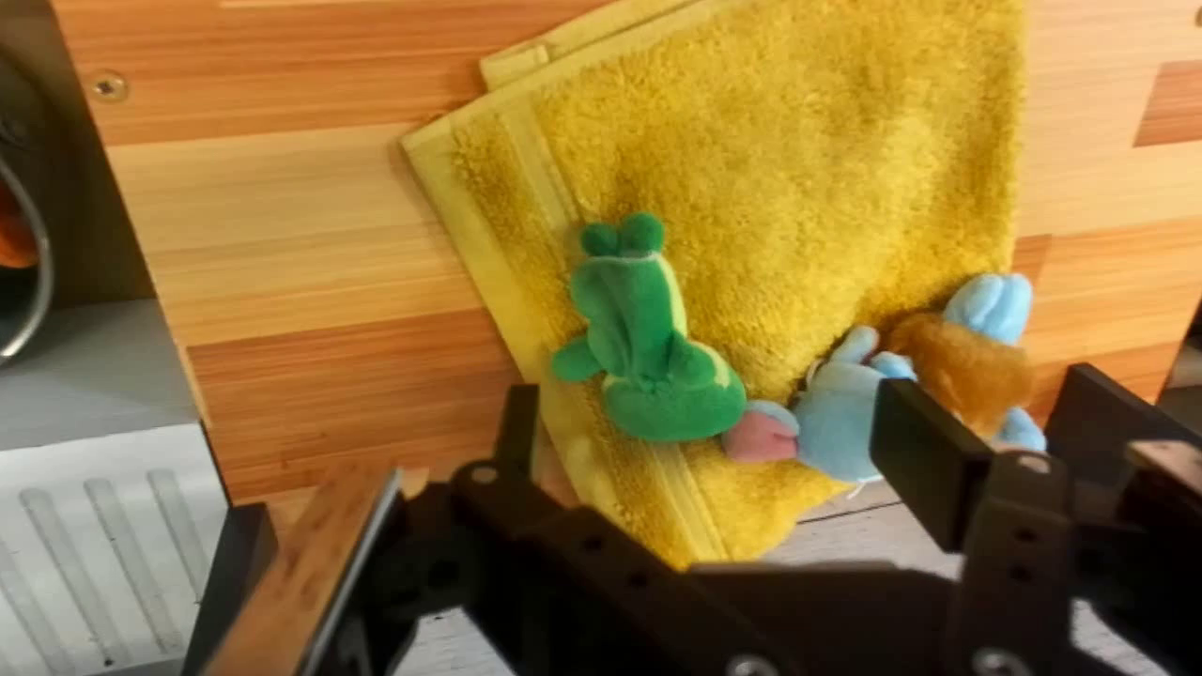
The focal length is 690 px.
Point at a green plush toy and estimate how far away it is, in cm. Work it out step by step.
Position in the image: (673, 388)
Edge pixels: (587, 258), (679, 440)
Size in pixels = √((679 - 587)² + (440 - 258)²) = 204 px
Actual size ≈ 6.1 cm
Depth = focal length · actual size / size in pixels = 690 · 6.1 / 204 = 20.6 cm
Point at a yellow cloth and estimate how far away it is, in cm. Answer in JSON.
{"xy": [794, 123], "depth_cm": 20.4}
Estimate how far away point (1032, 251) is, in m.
0.261
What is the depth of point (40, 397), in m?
0.224
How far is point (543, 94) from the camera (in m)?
0.187
